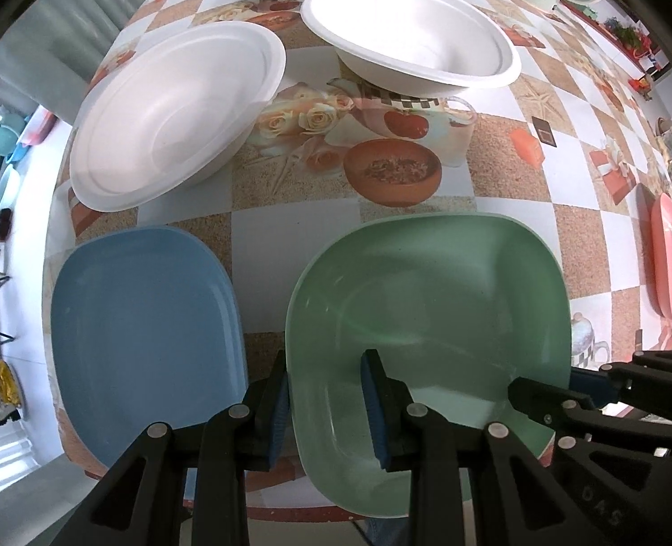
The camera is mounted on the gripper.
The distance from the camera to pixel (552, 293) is 101 mm.
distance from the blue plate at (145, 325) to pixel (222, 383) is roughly 58 mm
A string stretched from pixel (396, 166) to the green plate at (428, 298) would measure 76 mm.
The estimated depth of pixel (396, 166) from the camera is 143 mm.
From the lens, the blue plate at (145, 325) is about 128 mm away.
